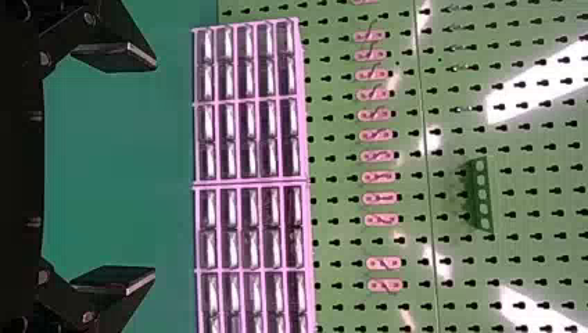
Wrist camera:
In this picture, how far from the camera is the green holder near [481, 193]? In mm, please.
~642 mm
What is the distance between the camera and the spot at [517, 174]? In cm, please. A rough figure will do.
~67 cm
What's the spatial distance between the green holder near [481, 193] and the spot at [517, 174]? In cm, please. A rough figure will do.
~11 cm
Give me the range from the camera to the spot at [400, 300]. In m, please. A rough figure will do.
~0.68 m
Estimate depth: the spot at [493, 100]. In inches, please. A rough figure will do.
~27 in
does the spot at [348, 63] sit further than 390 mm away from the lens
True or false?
true
